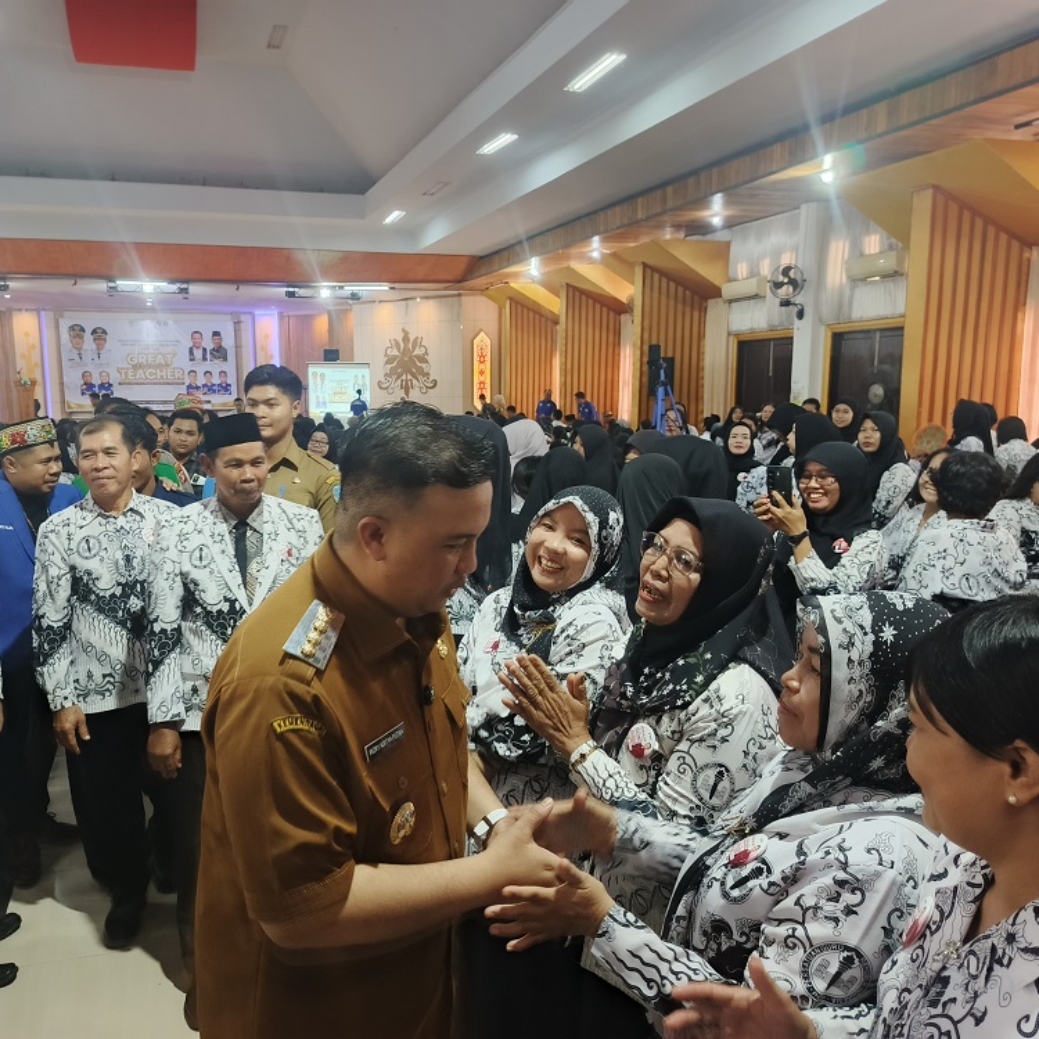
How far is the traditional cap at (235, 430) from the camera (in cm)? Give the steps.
Opposite edges: (201, 444), (260, 430)
True size ≈ 16.9 cm
Size in the image = √((260 - 201)² + (444 - 430)²) = 61 px
Focal length ≈ 920 px
Distance from the camera = focal length × true size / size in the image = 920 × 16.9 / 61 = 254.9 cm
